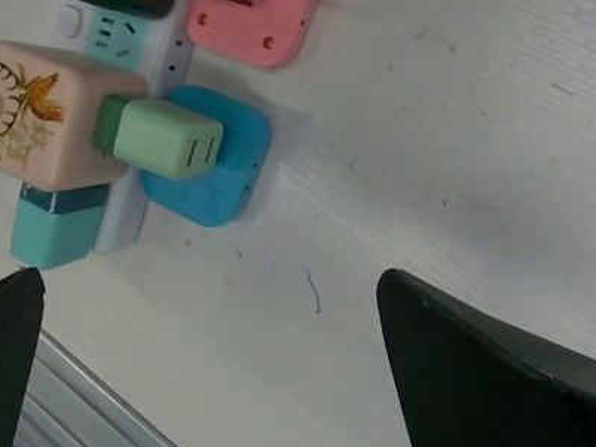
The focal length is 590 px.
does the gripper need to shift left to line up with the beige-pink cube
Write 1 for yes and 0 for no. 1
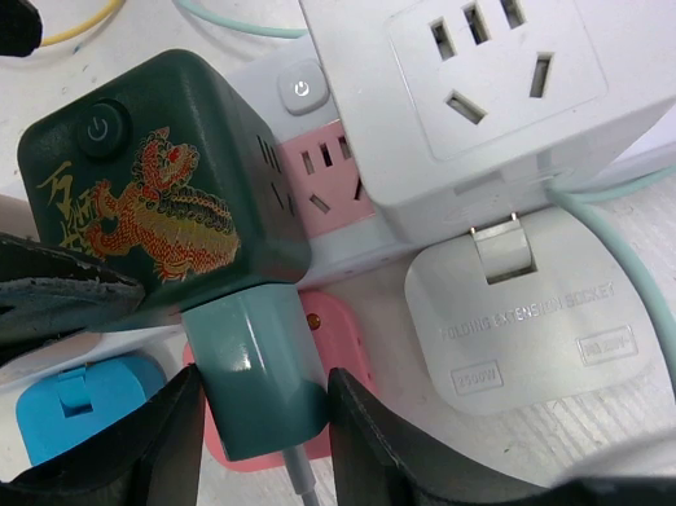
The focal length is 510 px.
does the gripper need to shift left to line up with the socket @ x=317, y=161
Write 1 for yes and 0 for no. 0
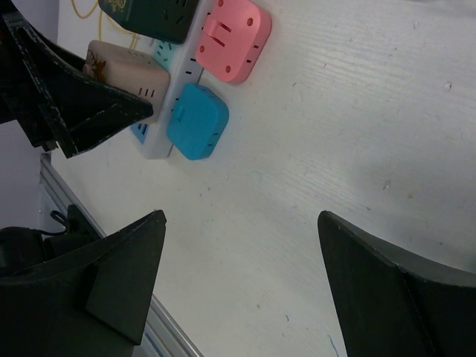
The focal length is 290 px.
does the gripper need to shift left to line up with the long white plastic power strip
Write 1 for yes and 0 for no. 1
